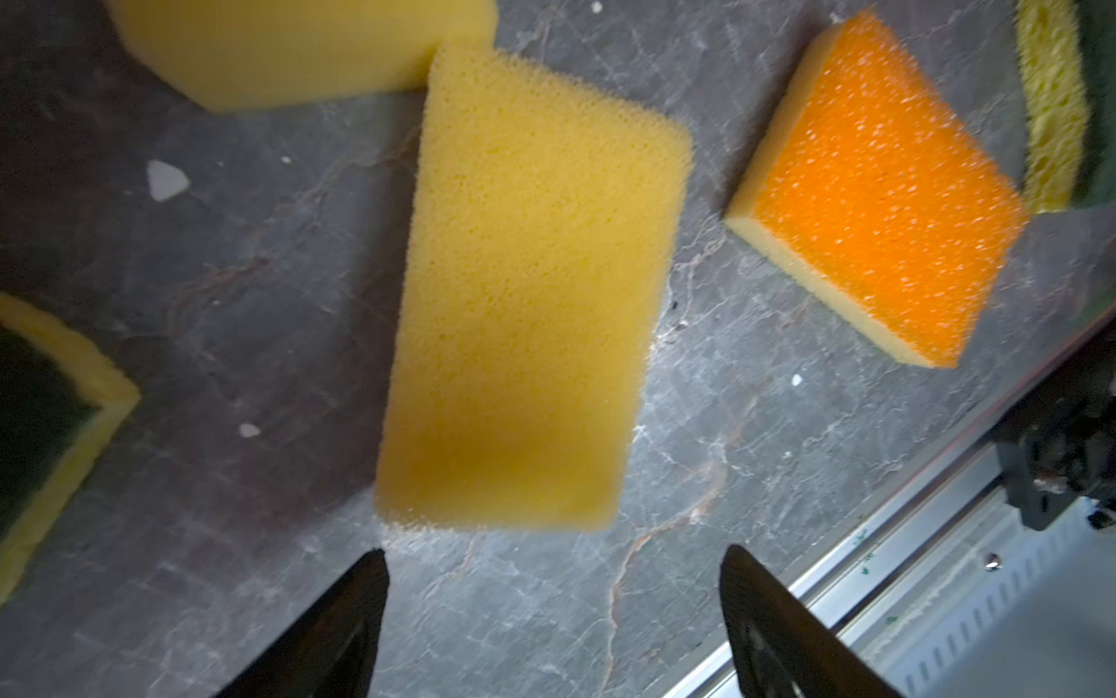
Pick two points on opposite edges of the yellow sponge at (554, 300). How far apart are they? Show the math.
Real size ≈ 6.8 cm
Edge pixels: (405, 280), (657, 314)
Size in the image = √((657 − 405)² + (314 − 280)²) = 254 px
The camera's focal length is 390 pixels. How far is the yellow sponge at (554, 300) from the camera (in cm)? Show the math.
Depth = focal length × real size / size in the image = 390 × 6.8 / 254 = 10.4 cm
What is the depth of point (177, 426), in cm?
10.7
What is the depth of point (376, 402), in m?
0.12
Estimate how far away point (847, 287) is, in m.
0.14
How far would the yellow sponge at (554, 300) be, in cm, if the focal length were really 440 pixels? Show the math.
Depth = focal length × real size / size in the image = 440 × 6.8 / 254 = 11.8 cm
